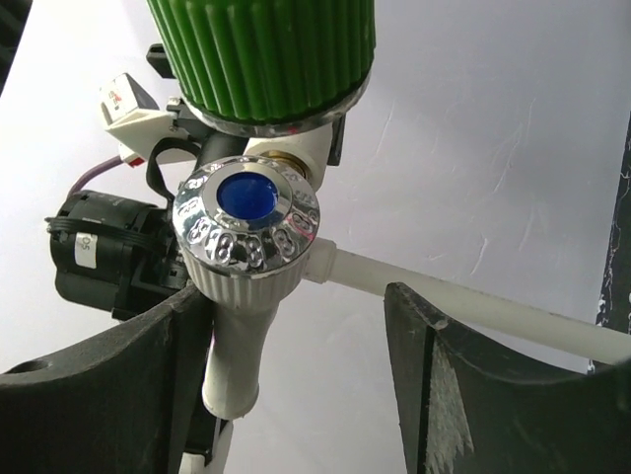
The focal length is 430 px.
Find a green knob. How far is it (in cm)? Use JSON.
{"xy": [271, 58], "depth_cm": 6.4}
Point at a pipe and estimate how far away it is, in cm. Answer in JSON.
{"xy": [591, 341], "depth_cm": 29.6}
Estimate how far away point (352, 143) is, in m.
0.65
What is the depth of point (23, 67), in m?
0.69
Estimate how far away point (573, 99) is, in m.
0.65
